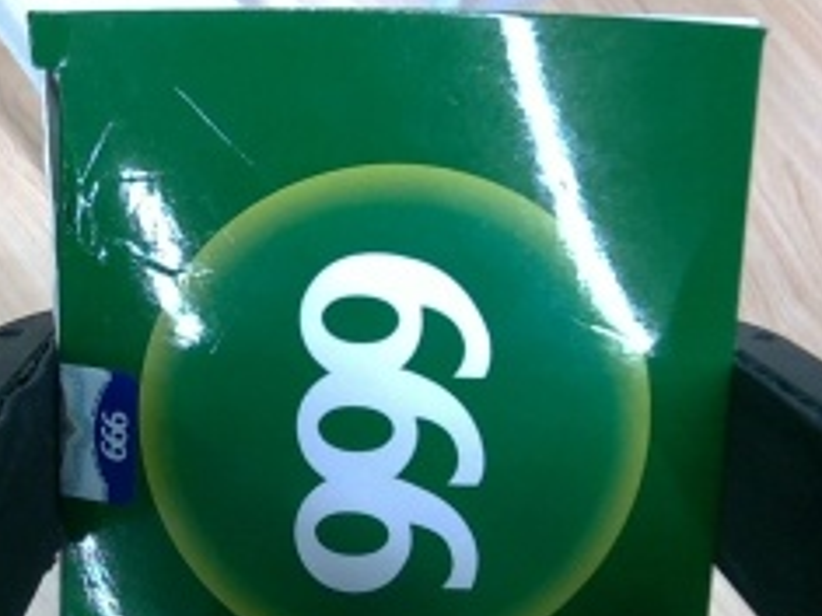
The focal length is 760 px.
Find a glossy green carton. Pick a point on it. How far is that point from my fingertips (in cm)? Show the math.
Where the fingertips would meet: pixel (363, 345), depth ≈ 11.2 cm
Glossy green carton: pixel (400, 204), depth ≈ 7.7 cm
Ahead = object depth − fingertip depth = 7.7 − 11.2 = -3.5 cm
Right of the fingertips ≈ 0.1 cm
Down from the fingertips ≈ -1.6 cm
Distance = √(ahead² + right² + down²) = √((-3.5)² + 0.1² + (-1.6)²) = 3.8 cm
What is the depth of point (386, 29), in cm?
7.5
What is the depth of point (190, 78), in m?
0.077
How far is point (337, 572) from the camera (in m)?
0.082
